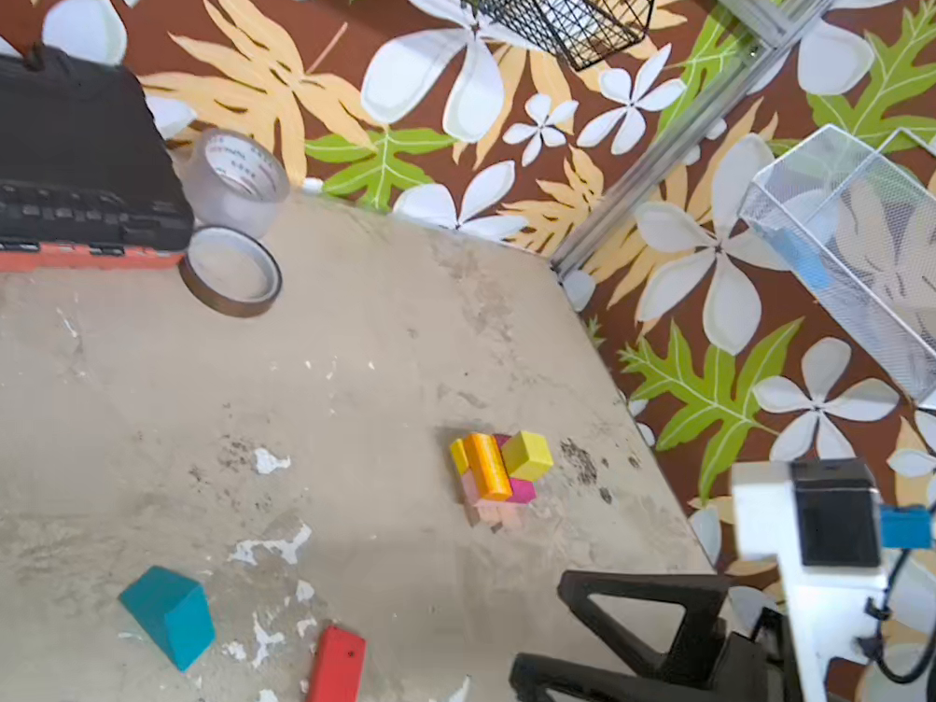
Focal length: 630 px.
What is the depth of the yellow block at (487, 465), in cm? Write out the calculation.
Real size ≈ 6.0 cm
Opposite edges: (477, 433), (498, 501)
Size in pixels = √((498 − 477)² + (501 − 433)²) = 71 px
Distance from the camera = focal length × real size ÷ size in pixels = 630 × 6.0 ÷ 71 = 53.2 cm
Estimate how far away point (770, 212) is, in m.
0.672
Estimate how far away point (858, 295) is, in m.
0.638
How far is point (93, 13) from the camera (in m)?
0.540
